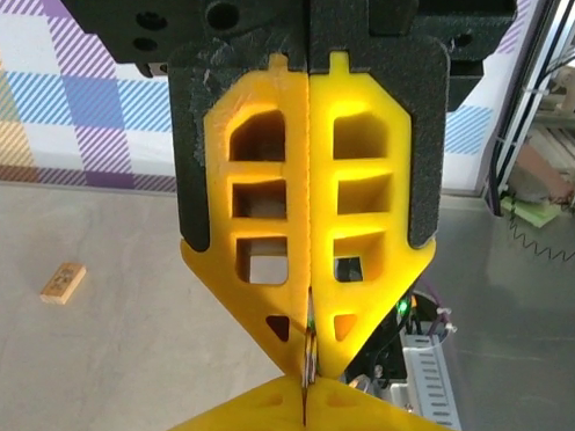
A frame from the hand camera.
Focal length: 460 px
range offset the point at column 517, row 148 behind the small wooden block at column 62, row 283 (cm): 17
distance camera to the point at column 415, row 156 (cm): 9
range to the green-headed key at column 313, row 326 (cm): 9
estimated depth of the point at column 283, row 2 (cm): 9
